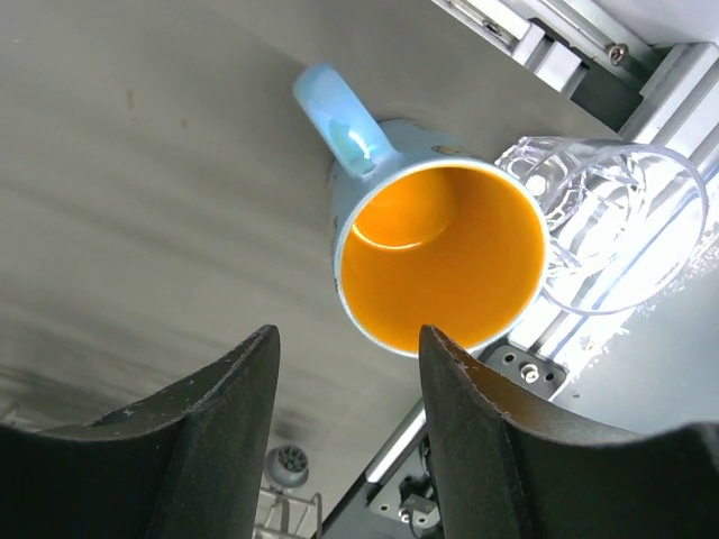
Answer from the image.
- Looking at this photo, what's the depth of the glazed blue mug at (438, 268)? If it isn't there, say "skip".
- 25 centimetres.
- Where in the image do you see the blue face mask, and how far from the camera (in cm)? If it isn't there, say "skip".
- skip
